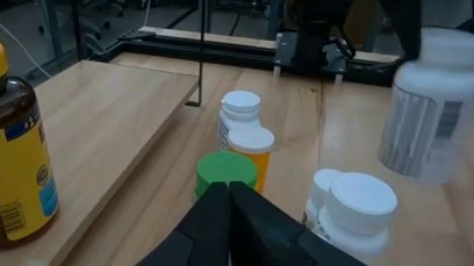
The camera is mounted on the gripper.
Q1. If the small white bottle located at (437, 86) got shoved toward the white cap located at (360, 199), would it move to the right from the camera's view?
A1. No.

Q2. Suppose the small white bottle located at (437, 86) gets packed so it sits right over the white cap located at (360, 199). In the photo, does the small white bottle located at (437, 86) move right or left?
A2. Left.

